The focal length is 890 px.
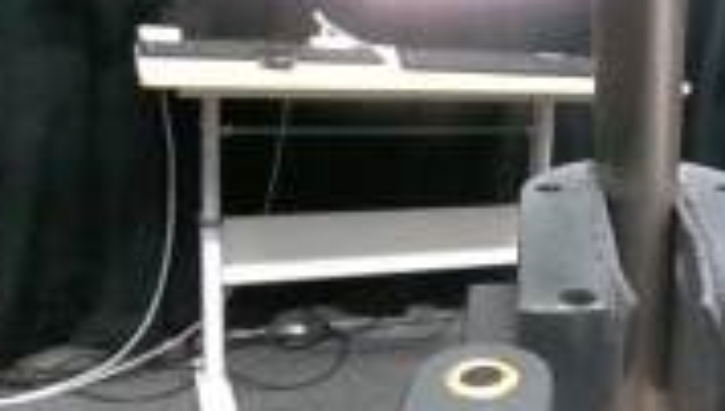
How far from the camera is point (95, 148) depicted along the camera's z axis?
1995 mm

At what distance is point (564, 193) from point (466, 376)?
0.115 feet

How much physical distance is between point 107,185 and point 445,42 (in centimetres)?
80.2

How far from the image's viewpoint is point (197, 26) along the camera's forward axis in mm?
1849

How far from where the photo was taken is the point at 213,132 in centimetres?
178.6

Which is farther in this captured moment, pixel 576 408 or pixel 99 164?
pixel 99 164

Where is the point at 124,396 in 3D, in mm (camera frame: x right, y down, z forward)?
(-467, 387, 1926)

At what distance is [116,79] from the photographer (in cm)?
197.1

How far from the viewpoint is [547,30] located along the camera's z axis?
211.5cm

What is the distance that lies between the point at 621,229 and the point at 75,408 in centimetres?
191.8

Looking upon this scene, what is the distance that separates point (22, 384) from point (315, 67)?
3.069ft

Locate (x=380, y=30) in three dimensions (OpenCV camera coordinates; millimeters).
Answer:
(49, -400, 2049)

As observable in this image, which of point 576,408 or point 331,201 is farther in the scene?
point 331,201

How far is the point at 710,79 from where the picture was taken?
2.328 meters

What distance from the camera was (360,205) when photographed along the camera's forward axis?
84.04 inches

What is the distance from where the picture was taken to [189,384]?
198.4 cm

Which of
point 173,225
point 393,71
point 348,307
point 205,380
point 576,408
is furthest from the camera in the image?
point 348,307

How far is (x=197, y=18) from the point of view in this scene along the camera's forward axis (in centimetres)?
185.2

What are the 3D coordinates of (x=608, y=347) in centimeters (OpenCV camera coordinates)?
(2.2, 1.3, 7.6)

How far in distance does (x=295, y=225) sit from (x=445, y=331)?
53.4 centimetres

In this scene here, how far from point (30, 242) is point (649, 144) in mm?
2047

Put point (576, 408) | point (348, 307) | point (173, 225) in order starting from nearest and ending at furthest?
point (576, 408), point (173, 225), point (348, 307)

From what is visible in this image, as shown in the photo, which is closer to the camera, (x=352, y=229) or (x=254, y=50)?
(x=254, y=50)
